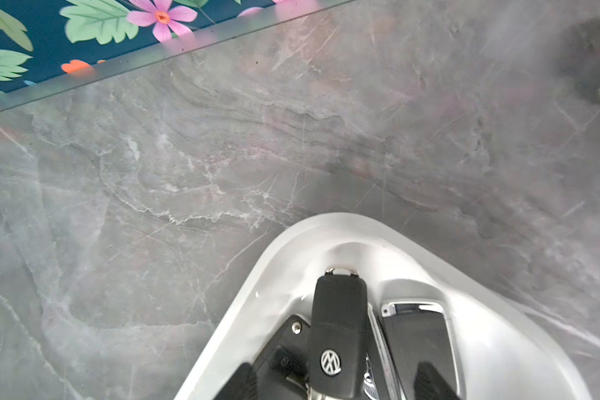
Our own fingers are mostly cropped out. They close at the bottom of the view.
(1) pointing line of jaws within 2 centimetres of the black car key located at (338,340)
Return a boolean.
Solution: false
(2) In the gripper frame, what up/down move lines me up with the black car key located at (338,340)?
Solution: 4.6 centimetres down
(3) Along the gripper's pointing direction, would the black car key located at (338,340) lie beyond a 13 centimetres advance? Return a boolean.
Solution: false
